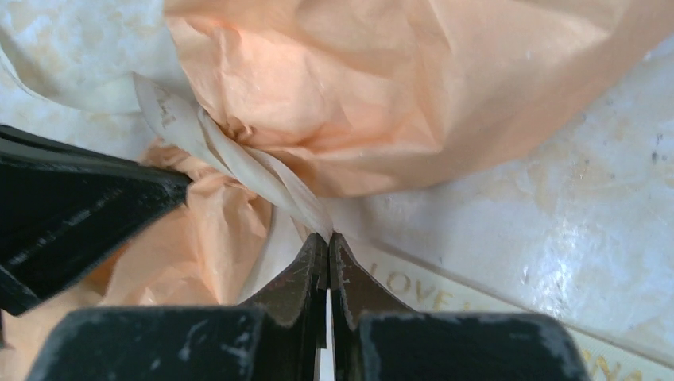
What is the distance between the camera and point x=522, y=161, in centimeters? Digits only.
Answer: 14.9
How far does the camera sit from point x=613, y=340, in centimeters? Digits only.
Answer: 13.7
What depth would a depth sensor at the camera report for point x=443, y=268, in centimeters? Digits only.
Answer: 16.0
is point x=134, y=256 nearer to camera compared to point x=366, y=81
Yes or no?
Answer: no
